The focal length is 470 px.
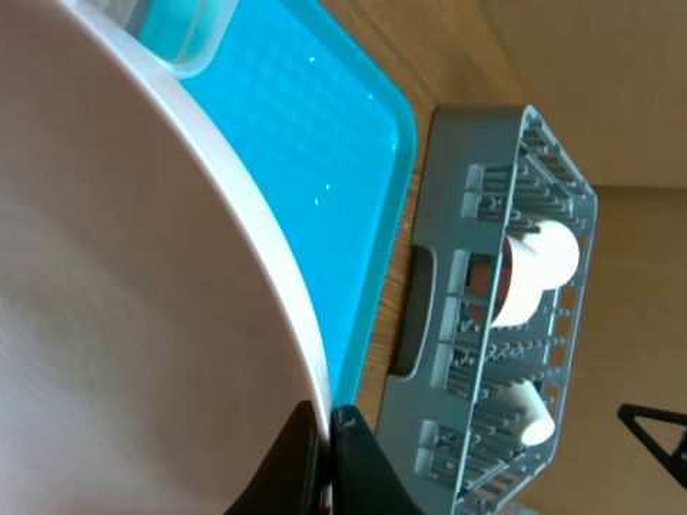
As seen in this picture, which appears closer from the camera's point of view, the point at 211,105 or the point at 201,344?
the point at 201,344

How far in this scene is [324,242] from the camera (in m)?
0.409

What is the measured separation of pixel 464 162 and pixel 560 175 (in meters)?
0.273

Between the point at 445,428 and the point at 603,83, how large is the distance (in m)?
0.565

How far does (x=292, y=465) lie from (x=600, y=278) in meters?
1.189

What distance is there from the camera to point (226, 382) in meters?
0.108

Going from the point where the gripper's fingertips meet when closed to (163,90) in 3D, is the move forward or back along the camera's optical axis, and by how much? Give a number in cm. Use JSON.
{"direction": "back", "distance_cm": 2.6}

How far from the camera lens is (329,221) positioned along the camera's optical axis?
413 mm

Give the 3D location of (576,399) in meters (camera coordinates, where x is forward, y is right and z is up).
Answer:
(1.065, 0.526, -0.323)

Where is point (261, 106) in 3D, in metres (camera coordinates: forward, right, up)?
(0.333, -0.060, 0.109)

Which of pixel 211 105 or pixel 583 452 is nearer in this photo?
pixel 211 105

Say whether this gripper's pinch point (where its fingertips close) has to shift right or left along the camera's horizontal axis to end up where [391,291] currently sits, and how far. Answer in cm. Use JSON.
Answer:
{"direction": "right", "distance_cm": 5.7}

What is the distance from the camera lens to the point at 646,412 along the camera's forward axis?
461mm

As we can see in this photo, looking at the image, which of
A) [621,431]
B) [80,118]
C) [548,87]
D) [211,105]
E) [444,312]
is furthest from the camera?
[621,431]

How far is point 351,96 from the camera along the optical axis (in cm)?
41.5

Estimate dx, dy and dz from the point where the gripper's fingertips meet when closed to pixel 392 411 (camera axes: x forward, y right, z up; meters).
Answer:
(0.436, 0.060, -0.141)

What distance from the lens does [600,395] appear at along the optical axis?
1041 mm

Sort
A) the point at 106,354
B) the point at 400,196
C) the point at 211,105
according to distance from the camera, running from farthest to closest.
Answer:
the point at 400,196 → the point at 211,105 → the point at 106,354

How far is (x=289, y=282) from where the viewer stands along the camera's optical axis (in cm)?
7.7

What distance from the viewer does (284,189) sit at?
36.2cm

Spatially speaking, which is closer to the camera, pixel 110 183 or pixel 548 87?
pixel 110 183

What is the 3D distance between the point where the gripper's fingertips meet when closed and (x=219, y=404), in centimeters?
3.1

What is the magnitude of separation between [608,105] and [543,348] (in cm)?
41.0

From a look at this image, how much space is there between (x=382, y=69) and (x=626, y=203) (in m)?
0.890

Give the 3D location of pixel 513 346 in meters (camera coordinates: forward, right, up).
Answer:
(0.736, 0.265, -0.140)

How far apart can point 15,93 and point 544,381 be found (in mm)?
868

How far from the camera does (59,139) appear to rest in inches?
3.76
